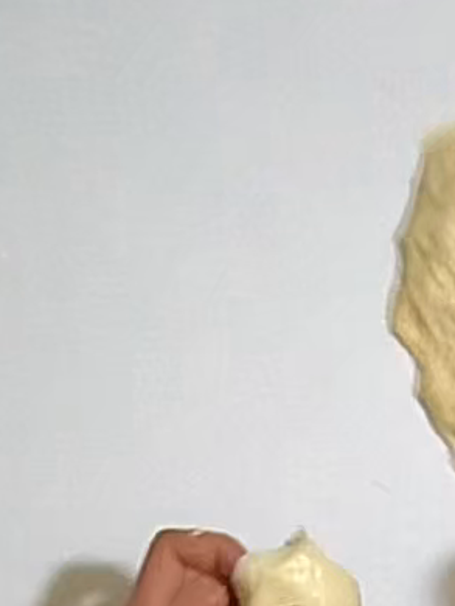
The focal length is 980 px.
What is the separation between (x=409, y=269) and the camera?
59.4cm

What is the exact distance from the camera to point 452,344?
1.904 ft

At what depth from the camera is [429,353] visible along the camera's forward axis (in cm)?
58.4

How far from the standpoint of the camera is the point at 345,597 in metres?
0.434

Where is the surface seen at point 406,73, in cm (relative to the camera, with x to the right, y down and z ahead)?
(15.3, -19.4, 86.2)

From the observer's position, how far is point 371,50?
867 millimetres

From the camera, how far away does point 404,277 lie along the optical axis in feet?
1.956

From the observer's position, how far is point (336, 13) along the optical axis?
2.870 feet

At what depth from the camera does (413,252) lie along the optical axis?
0.594m

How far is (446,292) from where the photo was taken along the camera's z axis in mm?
583

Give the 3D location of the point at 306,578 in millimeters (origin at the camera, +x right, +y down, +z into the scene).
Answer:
(35, 122, 423)
